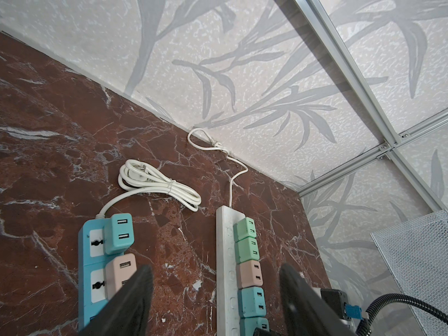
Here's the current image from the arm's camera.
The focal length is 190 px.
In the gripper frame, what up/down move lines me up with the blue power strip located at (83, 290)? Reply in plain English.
In gripper coordinates, the vertical correction needed to align with the blue power strip located at (83, 290) is 5.5 in down.

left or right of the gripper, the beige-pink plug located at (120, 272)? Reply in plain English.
From the hand's current position, the beige-pink plug located at (120, 272) is to the left.

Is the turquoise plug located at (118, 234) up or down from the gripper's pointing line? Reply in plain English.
To aim directly at the turquoise plug located at (118, 234), the end effector must shift, in its own frame, down.

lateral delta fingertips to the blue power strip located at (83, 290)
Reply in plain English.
To be in line with the blue power strip located at (83, 290), the fingertips should slide 6.2 in left.

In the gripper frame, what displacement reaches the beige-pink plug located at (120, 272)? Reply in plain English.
In the end effector's own frame, reaching the beige-pink plug located at (120, 272) takes a move of 4.4 in left, 4.5 in down and 3.4 in forward.

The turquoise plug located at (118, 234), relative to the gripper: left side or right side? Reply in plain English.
The side of the gripper that the turquoise plug located at (118, 234) is on is the left.

